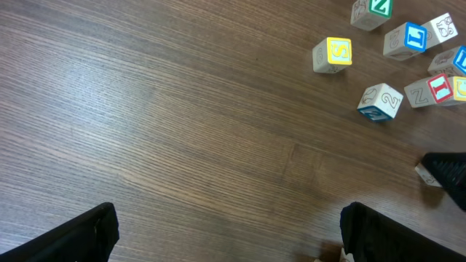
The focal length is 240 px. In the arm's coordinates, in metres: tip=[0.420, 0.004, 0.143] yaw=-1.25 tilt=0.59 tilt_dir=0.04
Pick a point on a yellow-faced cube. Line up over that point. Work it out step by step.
Yellow-faced cube: pixel (332, 54)
Going straight down, the gripper lands at: (206, 179)
Gap right in the image ≈ 0.129 m
Gap up in the image ≈ 0.134 m
Image right, in the arm's axes = (cos(yaw), sin(yaw)) = (cos(-1.25), sin(-1.25)) = (0.315, -0.949)
Image up, in the arm's axes = (-sin(yaw), cos(yaw)) = (0.949, 0.315)
Move = gap right × image right + gap up × image up = 0.129 × (0.315, -0.949) + 0.134 × (0.949, 0.315) = (0.168, -0.080) m
New position = tip + move = (0.420, 0.004) + (0.168, -0.080) = (0.588, -0.076) m
Length of the move = √(0.168² + (-0.080)²) = 0.186 m
Lined up before the move (within 0.02 m)? 0.186 ≥ 0.02, so no
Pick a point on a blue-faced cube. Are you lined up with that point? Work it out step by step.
Blue-faced cube: pixel (381, 100)
Going straight down, the gripper lands at: (206, 179)
Gap right in the image ≈ 0.188 m
Gap up in the image ≈ 0.087 m
Image right, in the arm's axes = (cos(yaw), sin(yaw)) = (cos(-1.25), sin(-1.25)) = (0.315, -0.949)
Image up, in the arm's axes = (-sin(yaw), cos(yaw)) = (0.949, 0.315)
Move = gap right × image right + gap up × image up = 0.188 × (0.315, -0.949) + 0.087 × (0.949, 0.315) = (0.142, -0.151) m
New position = tip + move = (0.420, 0.004) + (0.142, -0.151) = (0.562, -0.147) m
Length of the move = √(0.142² + (-0.151)²) = 0.207 m
Lined up (within 0.02 m)? 0.207 ≥ 0.02, so no
